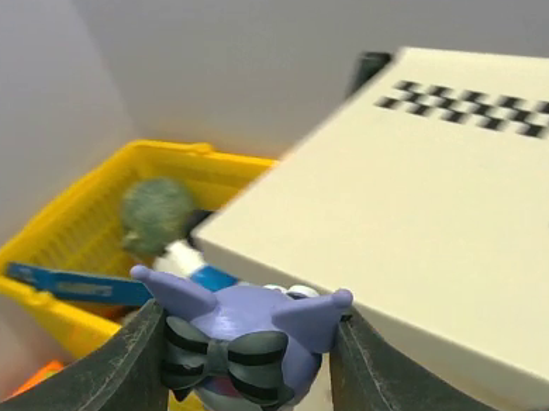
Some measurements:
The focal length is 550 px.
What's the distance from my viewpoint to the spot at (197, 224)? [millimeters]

821

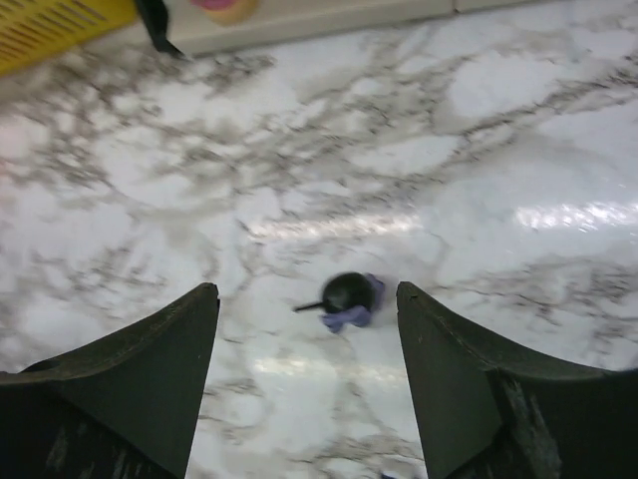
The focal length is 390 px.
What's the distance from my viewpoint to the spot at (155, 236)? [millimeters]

363

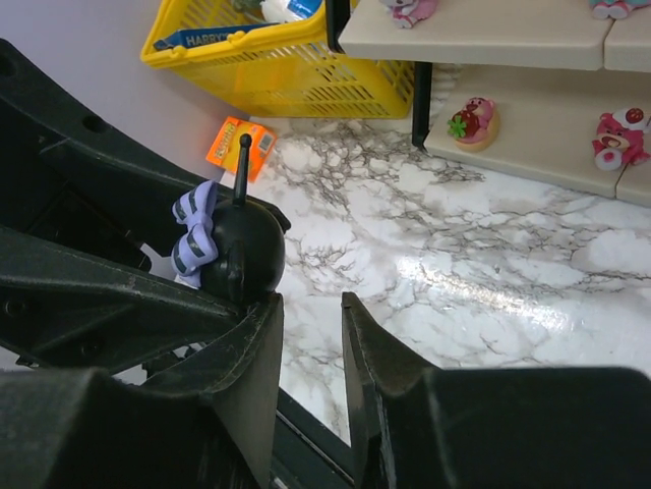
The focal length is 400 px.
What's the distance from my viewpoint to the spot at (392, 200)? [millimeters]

579

